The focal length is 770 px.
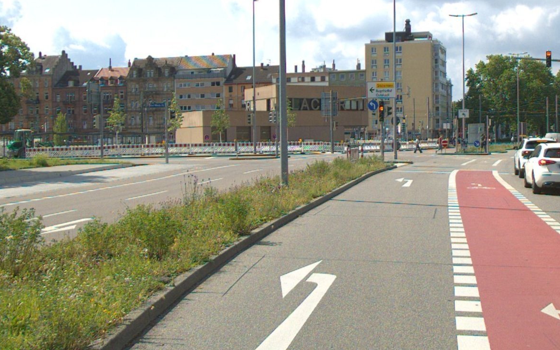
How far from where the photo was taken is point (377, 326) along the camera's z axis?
255 inches

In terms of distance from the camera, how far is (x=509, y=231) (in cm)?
1308

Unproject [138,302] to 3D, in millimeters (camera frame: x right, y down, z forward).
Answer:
(-1176, 1011, 6593)

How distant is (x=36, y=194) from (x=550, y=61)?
27.1m

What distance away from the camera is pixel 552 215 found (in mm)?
15599

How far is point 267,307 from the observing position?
282 inches

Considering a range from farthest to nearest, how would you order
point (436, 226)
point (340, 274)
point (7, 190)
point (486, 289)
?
point (7, 190) → point (436, 226) → point (340, 274) → point (486, 289)

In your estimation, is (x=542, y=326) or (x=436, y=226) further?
(x=436, y=226)

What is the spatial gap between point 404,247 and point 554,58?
32337 millimetres

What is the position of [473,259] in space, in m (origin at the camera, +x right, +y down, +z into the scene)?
(2.54, 1.05, 9.97)

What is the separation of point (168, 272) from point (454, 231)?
6382 millimetres

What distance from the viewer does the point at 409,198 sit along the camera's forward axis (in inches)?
777

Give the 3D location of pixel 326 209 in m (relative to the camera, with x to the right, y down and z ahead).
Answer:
(1.00, 0.71, 16.73)

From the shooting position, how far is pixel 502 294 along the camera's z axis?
7.73m

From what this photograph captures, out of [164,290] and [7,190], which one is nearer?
[164,290]

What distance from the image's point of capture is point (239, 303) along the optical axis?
288 inches

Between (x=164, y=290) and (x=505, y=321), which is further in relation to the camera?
(x=164, y=290)

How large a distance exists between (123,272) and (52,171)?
28.5 m

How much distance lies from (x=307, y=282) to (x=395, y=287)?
947 mm

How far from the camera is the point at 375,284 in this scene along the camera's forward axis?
823cm

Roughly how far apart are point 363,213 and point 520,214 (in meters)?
3.25

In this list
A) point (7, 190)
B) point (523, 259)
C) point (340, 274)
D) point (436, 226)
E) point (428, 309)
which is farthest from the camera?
point (7, 190)

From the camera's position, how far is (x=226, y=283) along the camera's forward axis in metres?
8.36
